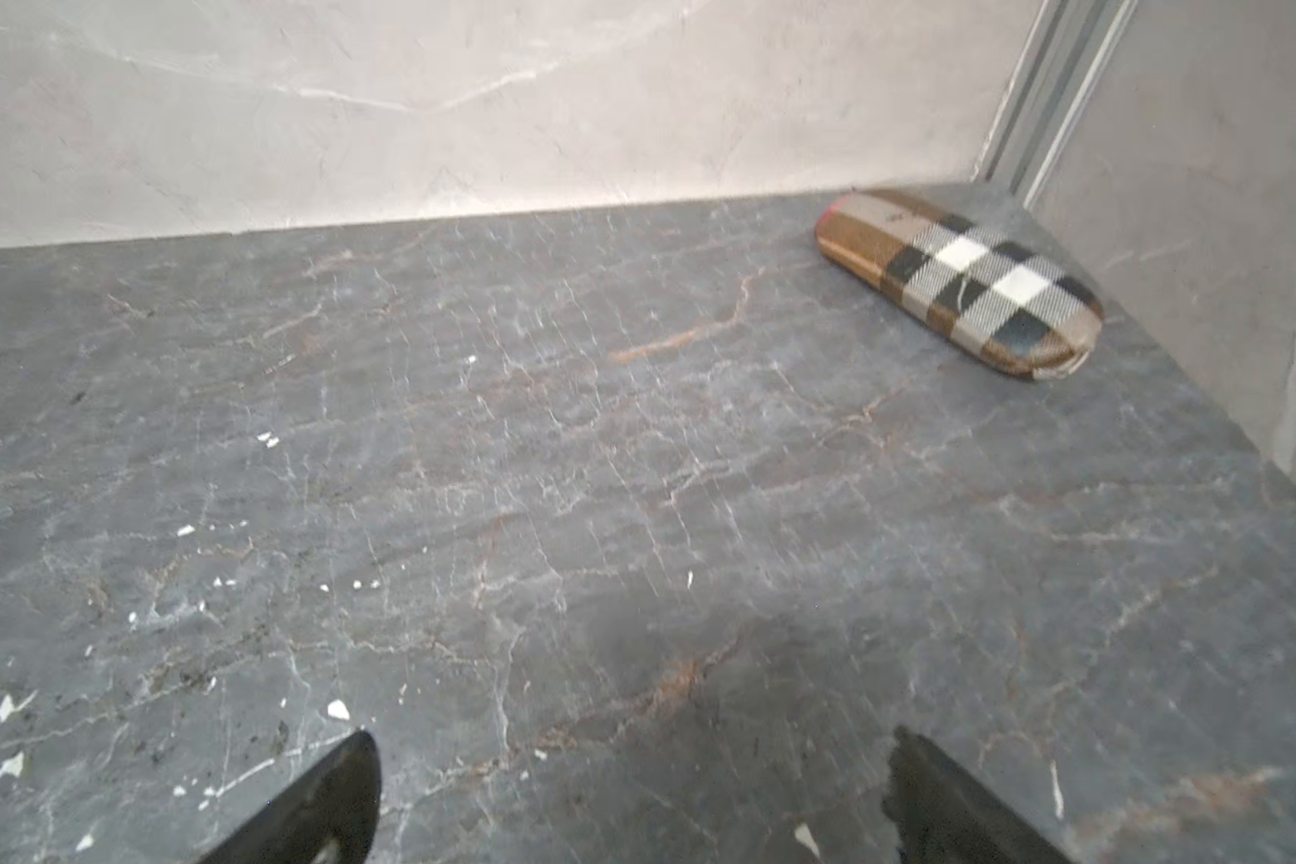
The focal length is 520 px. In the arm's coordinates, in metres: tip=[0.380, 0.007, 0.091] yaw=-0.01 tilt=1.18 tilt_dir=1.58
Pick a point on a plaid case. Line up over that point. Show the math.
Plaid case: pixel (963, 279)
Spot straight below the gripper: (658, 831)
Offset right in the picture ~ 0.157 m
Offset up in the picture ~ 0.215 m
Picture right, in the arm's axes = (cos(yaw), sin(yaw)) = (cos(-0.01), sin(-0.01)) = (1.000, -0.010)
Picture up, in the arm's axes = (-sin(yaw), cos(yaw)) = (0.010, 1.000)
Move = offset right * picture right + offset up * picture up = 0.157 * (1.000, -0.010) + 0.215 * (0.010, 1.000) = (0.159, 0.213) m
New position = tip + move = (0.380, 0.007) + (0.159, 0.213) = (0.539, 0.220) m
Distance to move = sqrt(0.159**2 + 0.213**2) = 0.266 m
Already lined up (within 0.02 m)? 0.266 >= 0.02, so no
